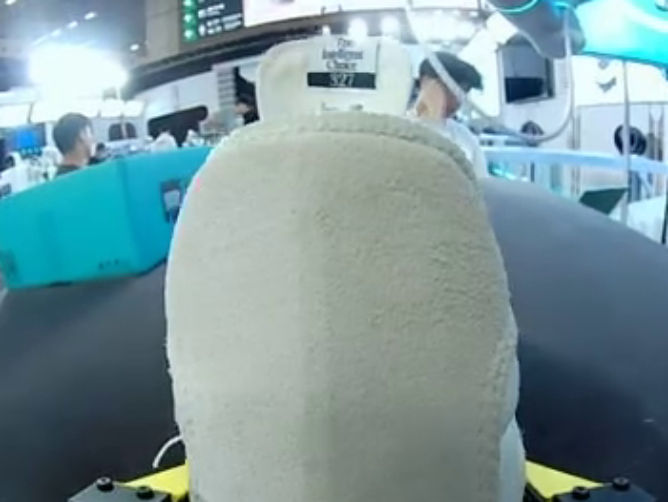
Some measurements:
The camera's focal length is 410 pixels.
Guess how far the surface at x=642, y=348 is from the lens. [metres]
0.192 m

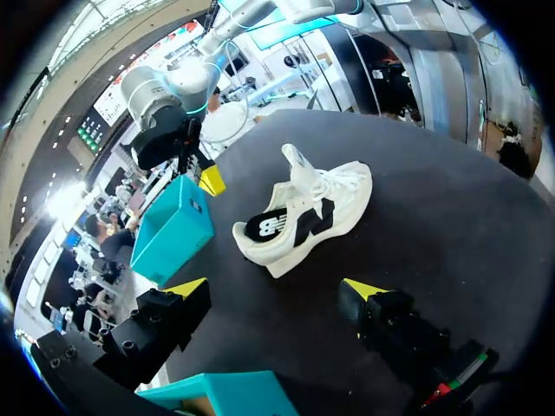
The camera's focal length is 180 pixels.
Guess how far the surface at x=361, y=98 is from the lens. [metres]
1.657 m

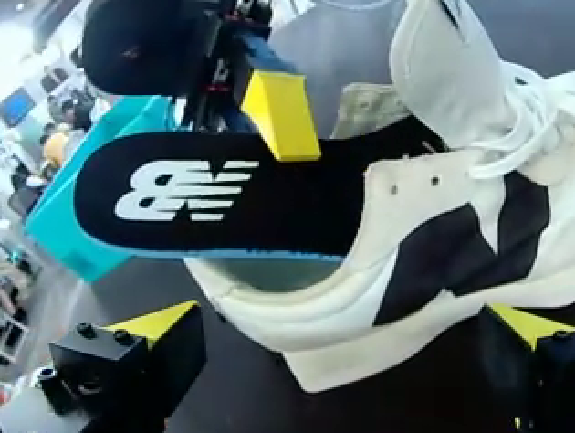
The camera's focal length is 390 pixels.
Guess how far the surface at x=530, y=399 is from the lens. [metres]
0.065 m

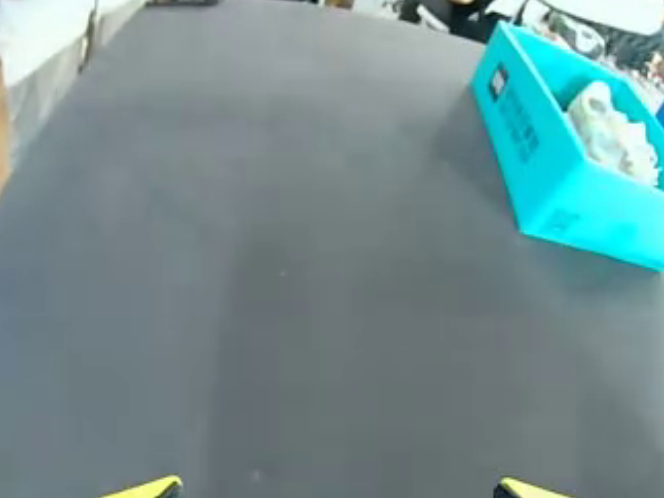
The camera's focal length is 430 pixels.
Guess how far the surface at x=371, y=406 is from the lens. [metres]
0.346 m

